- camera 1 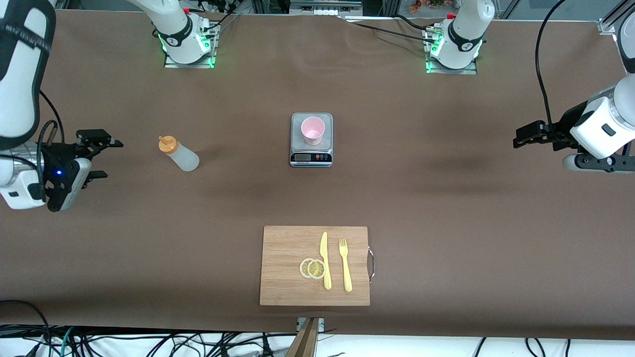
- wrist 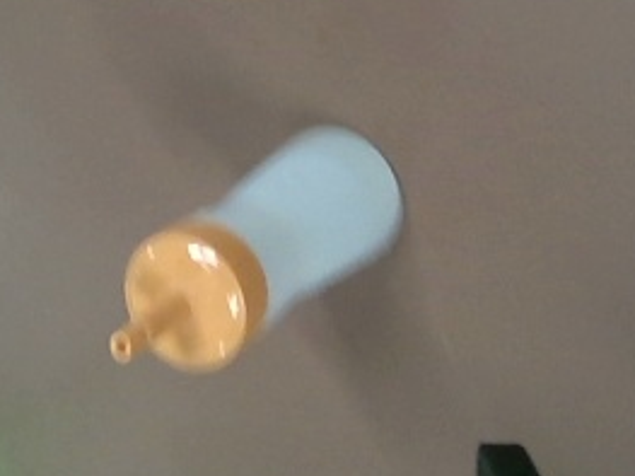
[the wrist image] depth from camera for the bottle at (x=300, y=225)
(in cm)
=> 39.4 centimetres
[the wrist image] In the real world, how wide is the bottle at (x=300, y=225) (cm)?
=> 5.3 centimetres
